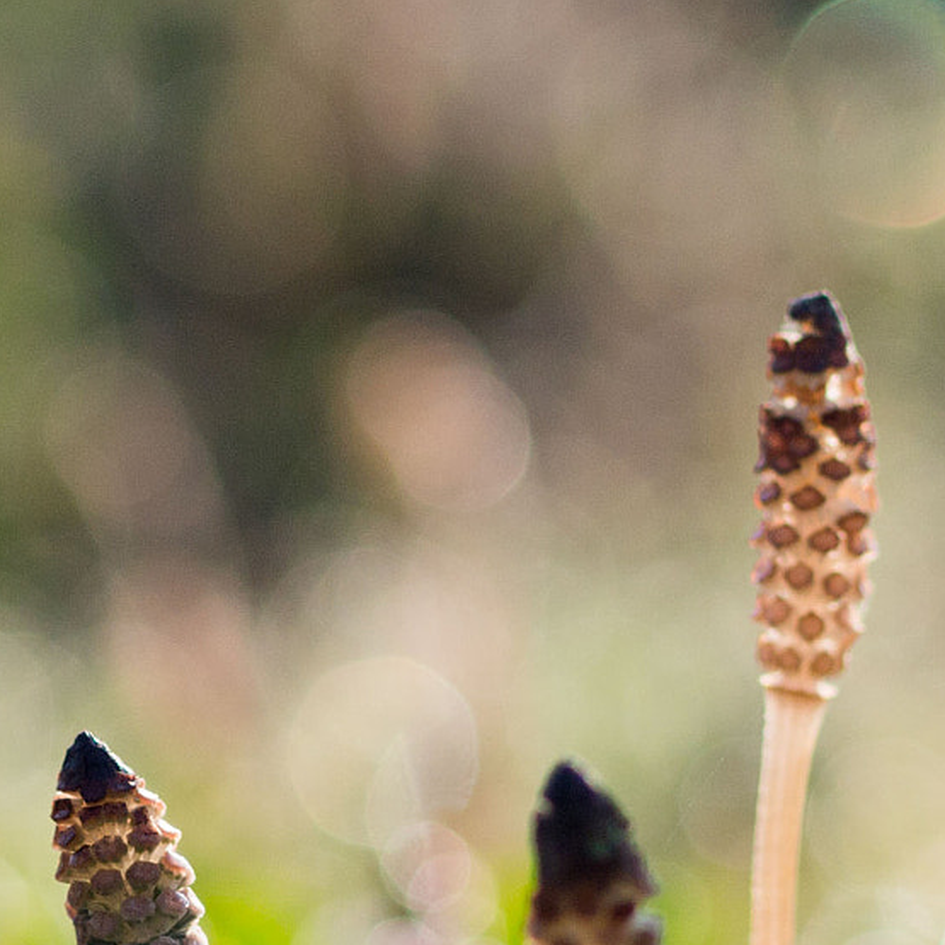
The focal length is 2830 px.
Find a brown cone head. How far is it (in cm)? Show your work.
Pixel: (814, 503)
Opposite edges: (806, 693), (819, 293)
Size in pixels = √((819 − 806)² + (693 − 293)²) = 400 px
Real size ≈ 2.7 cm
Depth = focal length × real size / size in pixels = 2830 × 2.7 / 400 = 19.1 cm
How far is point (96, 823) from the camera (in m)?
0.181
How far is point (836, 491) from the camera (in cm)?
19.1
